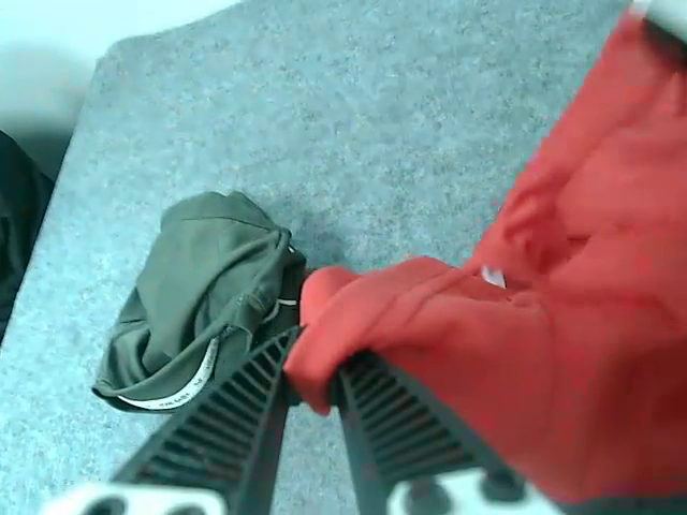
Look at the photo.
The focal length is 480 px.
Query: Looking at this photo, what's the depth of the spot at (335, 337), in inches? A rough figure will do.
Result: 5 inches
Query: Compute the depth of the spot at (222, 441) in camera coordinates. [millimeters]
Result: 89 millimeters
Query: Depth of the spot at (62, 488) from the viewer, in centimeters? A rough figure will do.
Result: 36 centimeters
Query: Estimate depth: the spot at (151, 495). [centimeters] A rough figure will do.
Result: 7 centimeters
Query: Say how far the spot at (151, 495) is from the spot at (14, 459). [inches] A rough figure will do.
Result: 16 inches
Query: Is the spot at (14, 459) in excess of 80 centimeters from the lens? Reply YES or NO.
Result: NO
